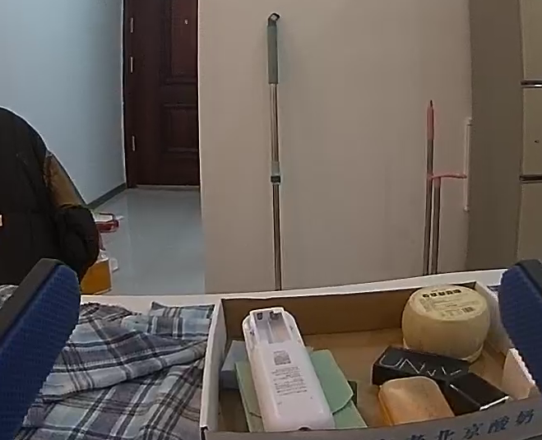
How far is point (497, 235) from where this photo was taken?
1.42 m

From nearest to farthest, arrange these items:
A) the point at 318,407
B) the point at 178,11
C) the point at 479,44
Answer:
1. the point at 318,407
2. the point at 479,44
3. the point at 178,11

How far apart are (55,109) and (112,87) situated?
113.4 cm

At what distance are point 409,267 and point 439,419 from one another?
5.114 ft

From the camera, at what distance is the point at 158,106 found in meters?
4.38

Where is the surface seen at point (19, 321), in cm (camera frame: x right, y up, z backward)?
(-4.8, -2.2, -8.8)

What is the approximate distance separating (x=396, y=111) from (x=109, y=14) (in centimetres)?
319.9

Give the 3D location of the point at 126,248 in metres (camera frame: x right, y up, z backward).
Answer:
(-0.871, -0.195, -2.985)

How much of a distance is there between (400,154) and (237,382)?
57.62 inches

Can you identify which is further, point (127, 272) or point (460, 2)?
point (127, 272)

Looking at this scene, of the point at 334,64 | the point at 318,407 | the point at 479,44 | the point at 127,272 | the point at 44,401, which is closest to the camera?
the point at 318,407

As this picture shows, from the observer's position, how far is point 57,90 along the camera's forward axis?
3.10m

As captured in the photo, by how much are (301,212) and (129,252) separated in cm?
151.1

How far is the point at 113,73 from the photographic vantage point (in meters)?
4.13

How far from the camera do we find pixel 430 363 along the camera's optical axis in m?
0.36

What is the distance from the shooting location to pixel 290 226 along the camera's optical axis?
177.1cm

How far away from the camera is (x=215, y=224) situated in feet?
5.89

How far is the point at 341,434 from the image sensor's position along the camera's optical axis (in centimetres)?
26.9

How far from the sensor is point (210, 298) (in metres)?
0.55

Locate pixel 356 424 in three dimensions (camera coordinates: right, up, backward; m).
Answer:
(0.051, -0.130, -0.295)

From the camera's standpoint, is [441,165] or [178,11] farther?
[178,11]

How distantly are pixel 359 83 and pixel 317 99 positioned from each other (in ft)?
0.51

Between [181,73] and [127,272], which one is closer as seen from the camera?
[127,272]
